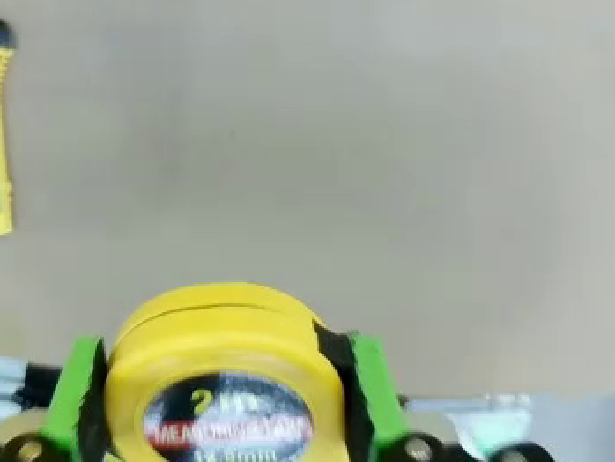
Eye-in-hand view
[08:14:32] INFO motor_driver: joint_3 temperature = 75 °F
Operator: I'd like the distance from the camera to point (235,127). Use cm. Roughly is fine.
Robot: 40
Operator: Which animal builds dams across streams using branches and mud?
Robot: Beavers build dams across streams with branches and mud.
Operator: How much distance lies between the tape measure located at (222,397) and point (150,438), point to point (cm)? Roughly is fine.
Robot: 2
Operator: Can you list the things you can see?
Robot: I can see a yellow tape measure, green and black gripper fingers, part of a yellow tool with a dark end, and some blurry pale items along the bottom edge.
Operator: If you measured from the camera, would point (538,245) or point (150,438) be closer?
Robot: point (150,438)
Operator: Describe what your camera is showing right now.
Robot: A gripper is holding a rounded object with an oval label above a plain, greyish surface, with a few other items partly in view at the edges.
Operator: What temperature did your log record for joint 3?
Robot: The log recorded 75 °F for joint 3.
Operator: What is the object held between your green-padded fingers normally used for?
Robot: Measuring lengths
